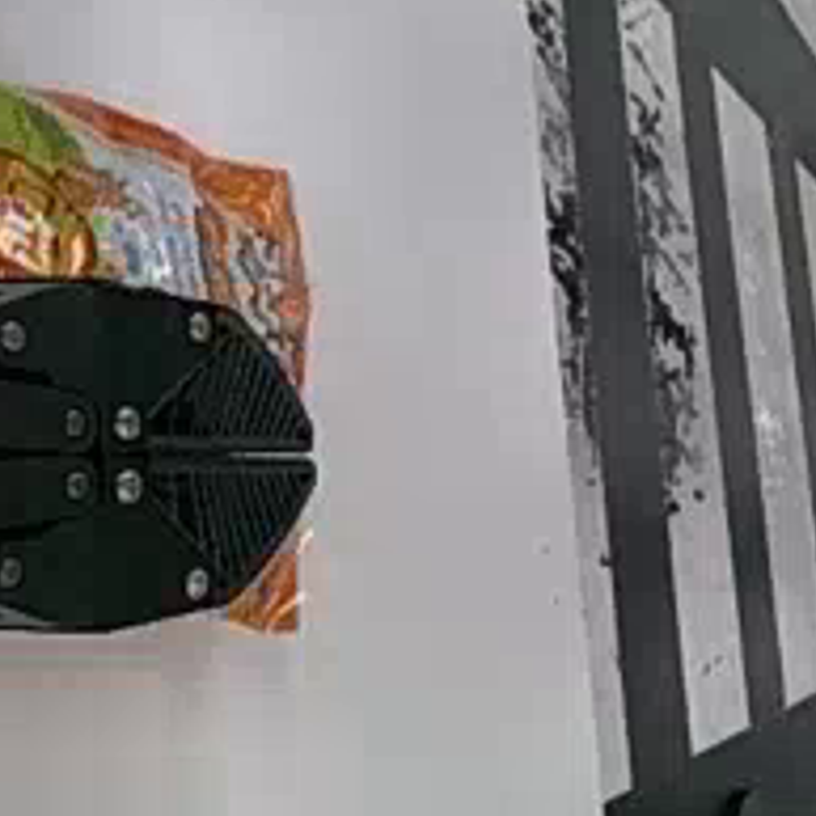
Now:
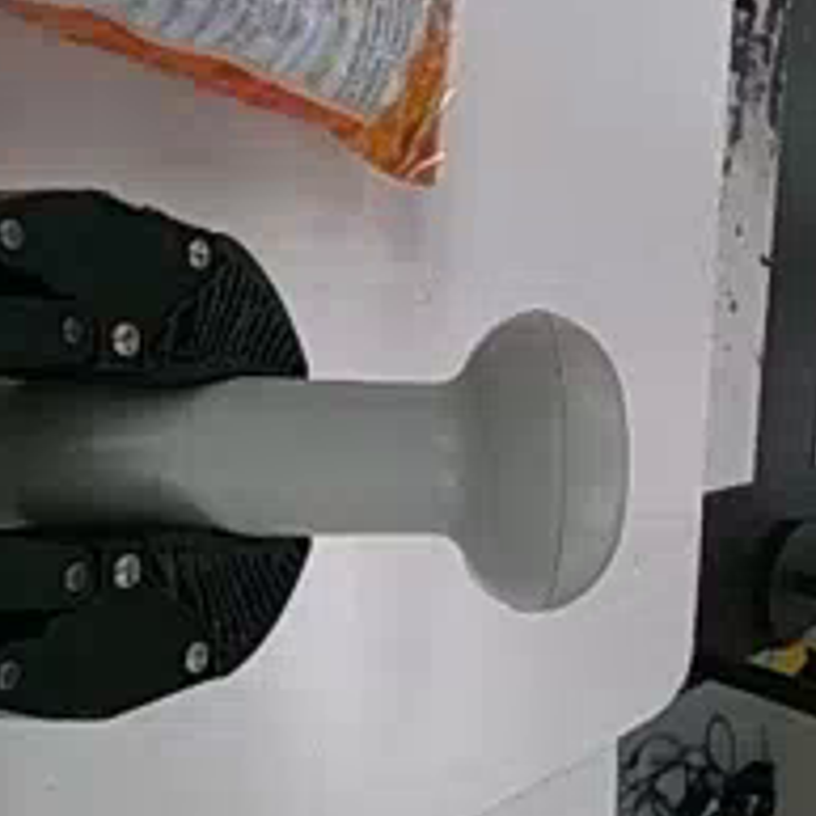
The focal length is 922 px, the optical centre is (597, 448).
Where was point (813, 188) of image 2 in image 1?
[639, 487]
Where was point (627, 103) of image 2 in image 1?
[480, 493]
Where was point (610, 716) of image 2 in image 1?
out of view
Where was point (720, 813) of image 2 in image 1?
out of view
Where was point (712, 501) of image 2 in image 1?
out of view
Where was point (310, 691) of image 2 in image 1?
out of view
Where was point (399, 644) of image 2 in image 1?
out of view
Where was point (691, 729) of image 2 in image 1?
out of view
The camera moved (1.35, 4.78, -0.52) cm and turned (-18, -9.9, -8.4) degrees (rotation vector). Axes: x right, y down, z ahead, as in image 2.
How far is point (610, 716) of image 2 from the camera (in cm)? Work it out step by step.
In image 1: out of view, so can't triangulate
Depth by eye ≈ 53.3 cm
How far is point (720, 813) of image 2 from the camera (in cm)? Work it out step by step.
In image 1: out of view, so can't triangulate
Depth by eye ≈ 214.9 cm
